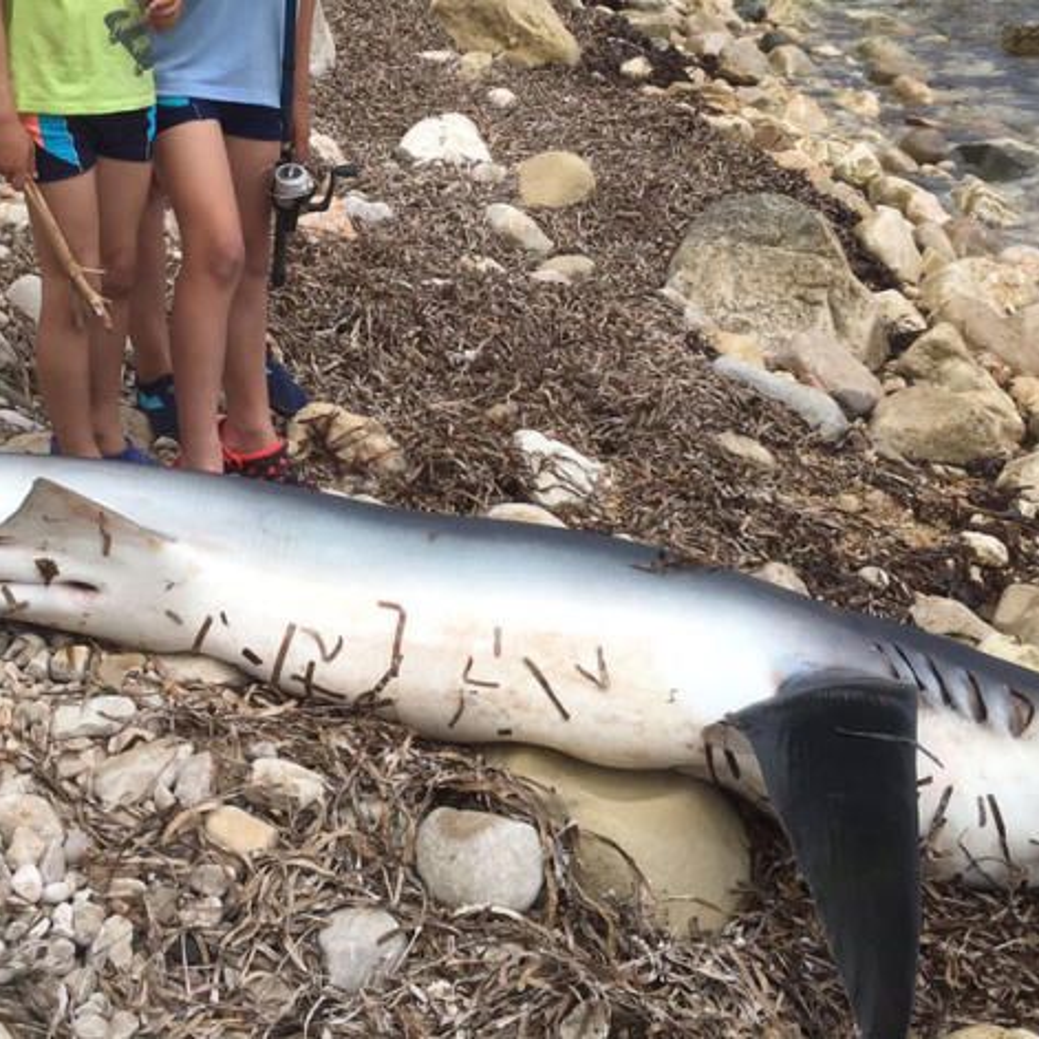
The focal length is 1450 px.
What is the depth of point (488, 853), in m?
2.449
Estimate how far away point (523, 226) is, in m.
5.754
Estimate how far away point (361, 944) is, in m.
2.314
